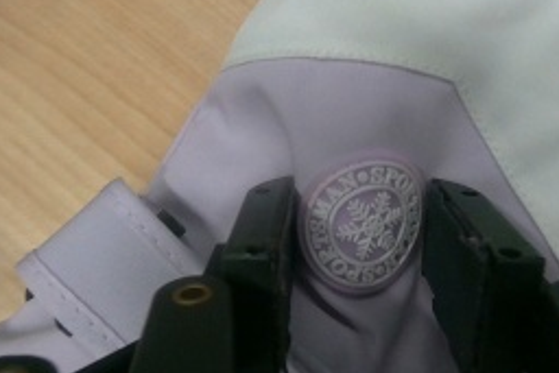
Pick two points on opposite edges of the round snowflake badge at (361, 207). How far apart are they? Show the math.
True size ≈ 2.9 cm
Endpoints: (361, 162), (361, 291)
Size in the image = 291 - 162 = 129 px
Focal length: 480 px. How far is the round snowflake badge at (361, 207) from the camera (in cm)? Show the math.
Distance from the camera = focal length × true size / size in the image = 480 × 2.9 / 129 = 10.8 cm
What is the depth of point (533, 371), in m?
0.070
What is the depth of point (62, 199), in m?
0.169
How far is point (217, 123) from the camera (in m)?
0.126
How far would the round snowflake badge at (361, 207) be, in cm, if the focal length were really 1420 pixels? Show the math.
Distance from the camera = focal length × true size / size in the image = 1420 × 2.9 / 129 = 31.9 cm
